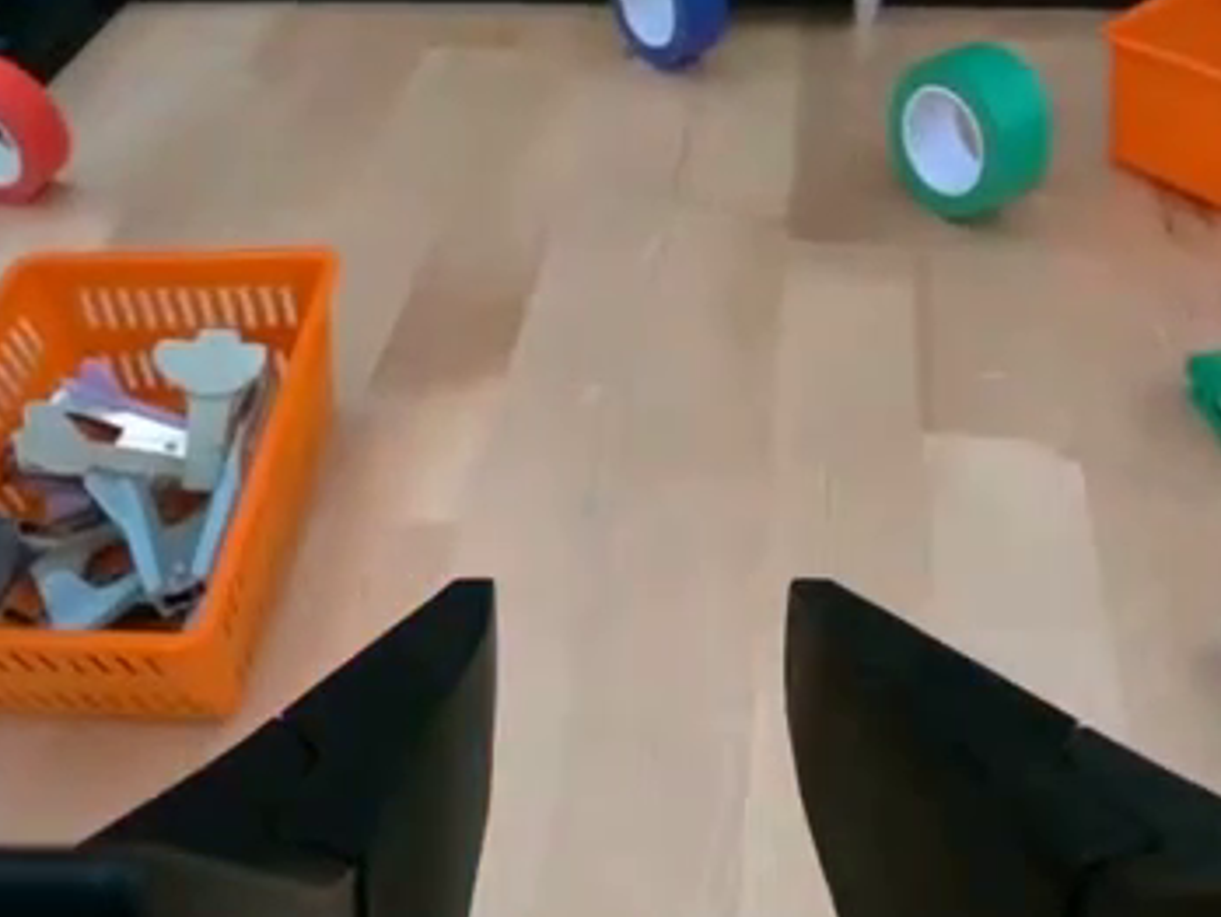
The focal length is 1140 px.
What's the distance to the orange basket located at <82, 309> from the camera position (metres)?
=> approximately 0.381 m
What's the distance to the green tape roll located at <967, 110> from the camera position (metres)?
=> approximately 0.413 m
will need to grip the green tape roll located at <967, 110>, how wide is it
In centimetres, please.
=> approximately 6.0 cm
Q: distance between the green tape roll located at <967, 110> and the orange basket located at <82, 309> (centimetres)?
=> approximately 32.2 cm
